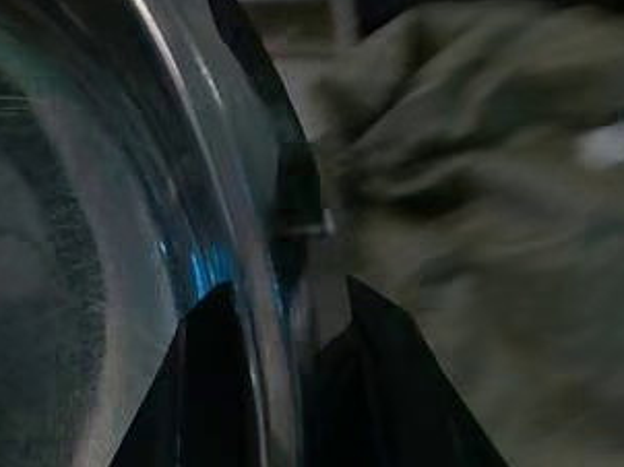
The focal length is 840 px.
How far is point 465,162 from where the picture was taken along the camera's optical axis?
0.584 meters

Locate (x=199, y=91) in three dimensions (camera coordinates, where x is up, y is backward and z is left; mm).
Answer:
(12, -71, 10)

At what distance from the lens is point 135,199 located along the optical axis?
108 mm

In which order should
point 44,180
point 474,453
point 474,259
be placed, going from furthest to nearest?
point 474,259, point 44,180, point 474,453

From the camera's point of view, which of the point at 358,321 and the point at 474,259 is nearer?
the point at 358,321

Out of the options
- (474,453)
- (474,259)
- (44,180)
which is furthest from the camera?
(474,259)

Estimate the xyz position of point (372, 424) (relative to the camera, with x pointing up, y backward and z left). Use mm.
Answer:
(-17, -75, -5)

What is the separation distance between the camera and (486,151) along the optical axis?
1.914ft

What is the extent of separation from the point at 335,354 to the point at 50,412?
0.199 ft

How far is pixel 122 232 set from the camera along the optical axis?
0.361ft

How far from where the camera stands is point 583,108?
1.888 ft

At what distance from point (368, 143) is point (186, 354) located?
55.0cm

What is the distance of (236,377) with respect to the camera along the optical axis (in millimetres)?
76

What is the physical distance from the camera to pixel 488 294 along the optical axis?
53.9 centimetres

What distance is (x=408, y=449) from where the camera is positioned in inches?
2.85

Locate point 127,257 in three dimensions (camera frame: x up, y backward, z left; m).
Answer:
(-0.003, -0.111, 0.025)

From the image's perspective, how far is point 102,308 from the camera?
115 millimetres

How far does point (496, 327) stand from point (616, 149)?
133 mm

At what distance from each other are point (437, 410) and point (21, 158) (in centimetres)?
7.1

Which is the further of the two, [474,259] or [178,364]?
[474,259]

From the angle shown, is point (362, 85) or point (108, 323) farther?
point (362, 85)

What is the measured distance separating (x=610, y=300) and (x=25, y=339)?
1.432ft
